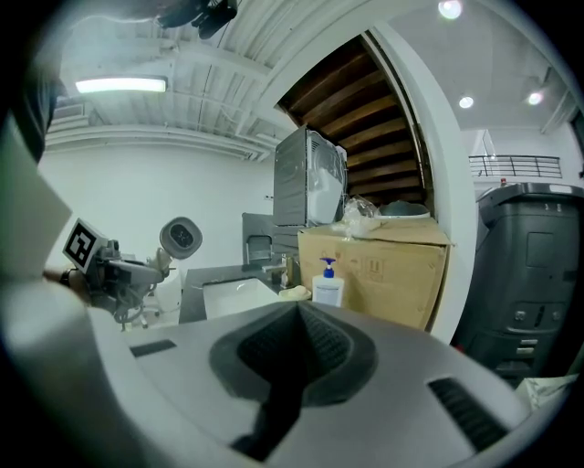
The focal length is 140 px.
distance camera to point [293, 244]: 43.5 in.
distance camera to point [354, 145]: 62.7 in.
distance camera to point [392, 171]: 63.6 in.
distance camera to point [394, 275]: 11.9 in.
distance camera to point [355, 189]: 91.7 in.
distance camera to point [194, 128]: 69.1 in.
